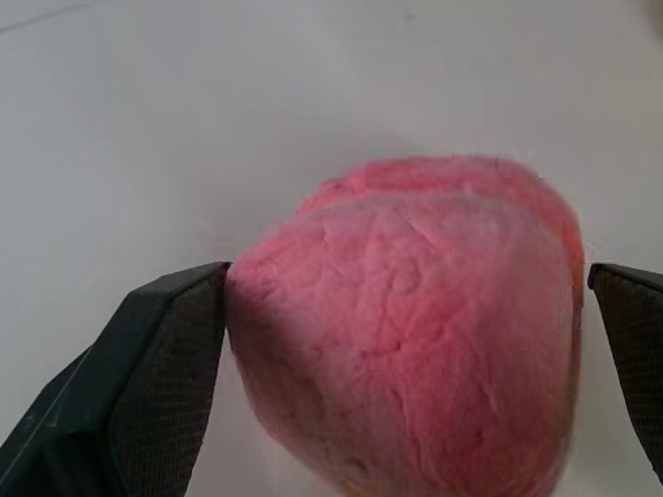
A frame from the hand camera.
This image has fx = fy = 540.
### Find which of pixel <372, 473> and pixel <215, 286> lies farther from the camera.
pixel <215, 286>

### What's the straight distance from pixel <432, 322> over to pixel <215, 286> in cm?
approximately 4.1 centimeters

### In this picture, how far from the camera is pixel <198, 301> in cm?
approximately 8.5 centimeters

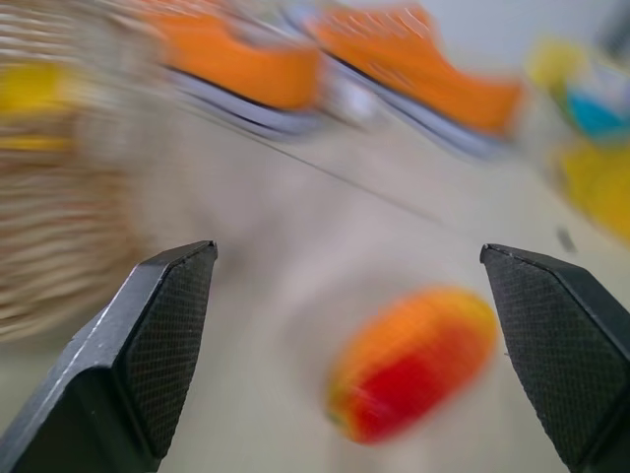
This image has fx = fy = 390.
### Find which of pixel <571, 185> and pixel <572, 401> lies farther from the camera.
pixel <571, 185>

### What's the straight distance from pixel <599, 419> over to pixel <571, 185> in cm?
approximately 34.2 centimeters

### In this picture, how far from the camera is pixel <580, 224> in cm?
approximately 35.2 centimeters

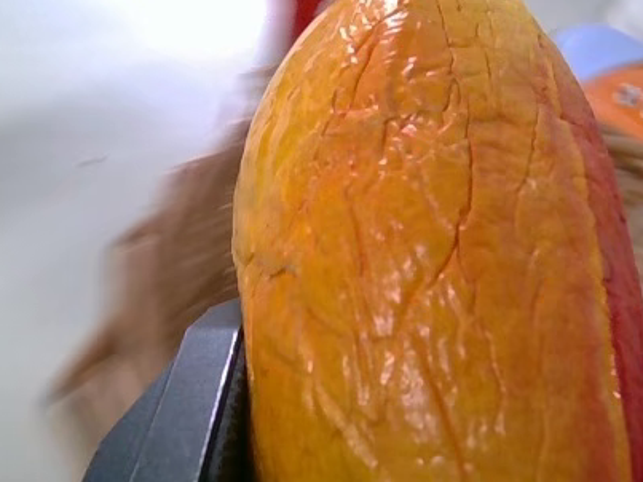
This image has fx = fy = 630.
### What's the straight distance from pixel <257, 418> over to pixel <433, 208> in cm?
approximately 2.8 centimeters

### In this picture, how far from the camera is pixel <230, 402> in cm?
approximately 6.4 centimeters

